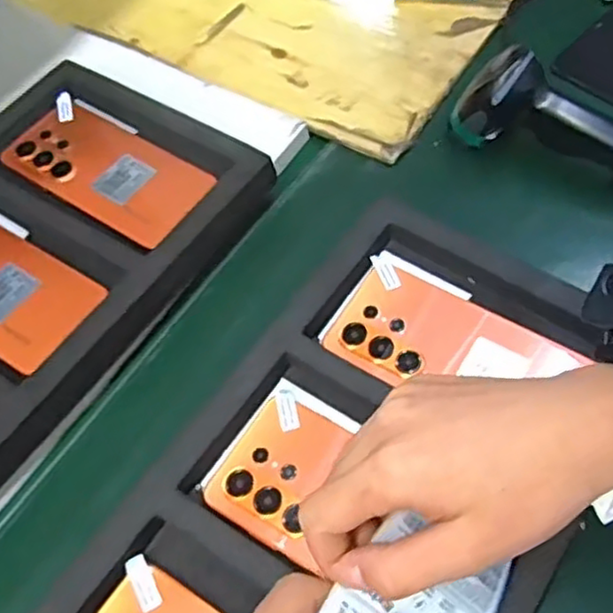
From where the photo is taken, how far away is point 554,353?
0.406m

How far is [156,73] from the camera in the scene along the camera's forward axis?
0.658 meters

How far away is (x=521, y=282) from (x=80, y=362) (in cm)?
29.7

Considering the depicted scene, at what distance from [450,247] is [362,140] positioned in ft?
0.546

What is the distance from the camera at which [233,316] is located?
52.7 cm

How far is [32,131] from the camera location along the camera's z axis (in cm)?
60.2

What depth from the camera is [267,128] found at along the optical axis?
60.1cm

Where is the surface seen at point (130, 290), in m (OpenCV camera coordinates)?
(-0.116, -0.010, 0.508)

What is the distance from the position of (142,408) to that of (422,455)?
0.932ft

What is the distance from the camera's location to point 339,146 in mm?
593

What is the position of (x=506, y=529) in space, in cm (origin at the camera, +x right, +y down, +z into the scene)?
(8.0, 8.8, 26.1)

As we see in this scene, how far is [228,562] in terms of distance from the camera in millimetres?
379

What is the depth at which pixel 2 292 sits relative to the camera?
20.66 inches

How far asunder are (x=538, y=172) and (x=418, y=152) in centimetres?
10.1

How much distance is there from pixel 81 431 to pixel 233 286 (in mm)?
144

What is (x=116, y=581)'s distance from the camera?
15.35 inches

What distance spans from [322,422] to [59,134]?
0.341m

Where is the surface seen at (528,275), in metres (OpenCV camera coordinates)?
(0.147, -0.020, 0.434)
